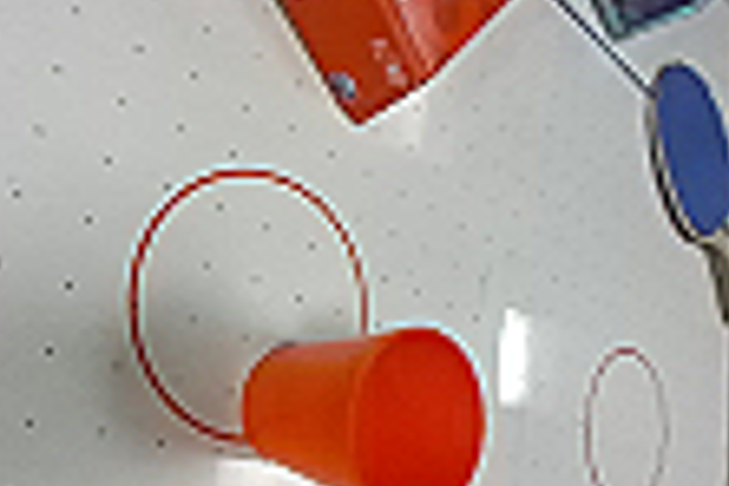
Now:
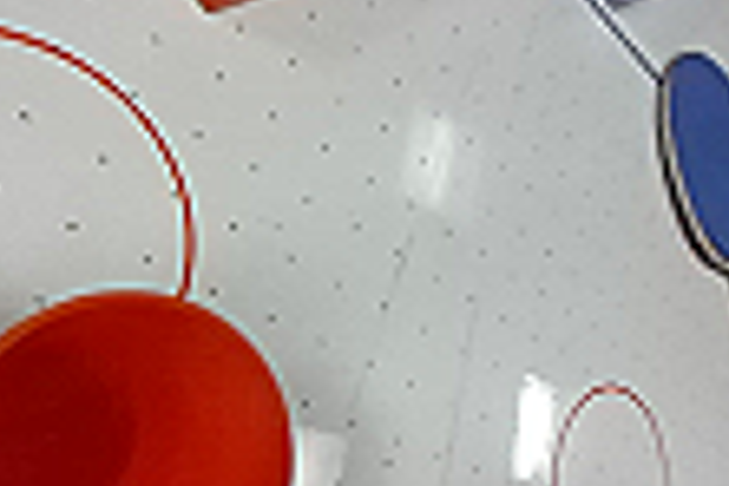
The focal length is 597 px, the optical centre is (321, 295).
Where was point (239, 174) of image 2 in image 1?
[384, 240]
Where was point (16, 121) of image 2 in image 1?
[263, 232]
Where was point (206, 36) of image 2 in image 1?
[358, 143]
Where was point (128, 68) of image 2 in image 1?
[317, 180]
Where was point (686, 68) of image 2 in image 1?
[669, 81]
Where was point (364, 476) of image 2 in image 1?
hidden
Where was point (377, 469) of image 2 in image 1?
hidden
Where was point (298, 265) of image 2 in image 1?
[423, 298]
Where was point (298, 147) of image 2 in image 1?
[417, 212]
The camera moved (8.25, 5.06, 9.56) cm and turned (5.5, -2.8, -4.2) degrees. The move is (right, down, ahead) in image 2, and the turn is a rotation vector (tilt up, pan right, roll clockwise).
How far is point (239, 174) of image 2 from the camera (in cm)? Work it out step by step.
Match in image 1: (384, 240)
Lens distortion: small
Corrected for the turn = (384, 240) rotated by (-5.5, 2.8, 4.2) degrees = (415, 303)
Parallax in x = 415 - 239 = 176 px
Pixels from centre = 415 - 321 = 94 px
Depth = (focal length × move right - pixels from centre × move ahead) / parallax = (597 × 8.25 - 94 × 9.56) / 176 = (4925.25 - 898.64) / 176 = 4026.61 / 176 = 22.9 cm
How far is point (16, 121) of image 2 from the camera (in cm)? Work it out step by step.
Match in image 1: (263, 232)
Lens distortion: small
Corrected for the turn = (263, 232) rotated by (-5.5, 2.8, 4.2) degrees = (295, 287)
Parallax in x = 295 - 16 = 279 px
Pixels from centre = 295 - 321 = -26 px
Depth = (focal length × move right - pixels from centre × move ahead) / parallax = (597 × 8.25 - (-26) × 9.56) / 279 = (4925.25 - (-248.56)) / 279 = 5173.81 / 279 = 18.5 cm
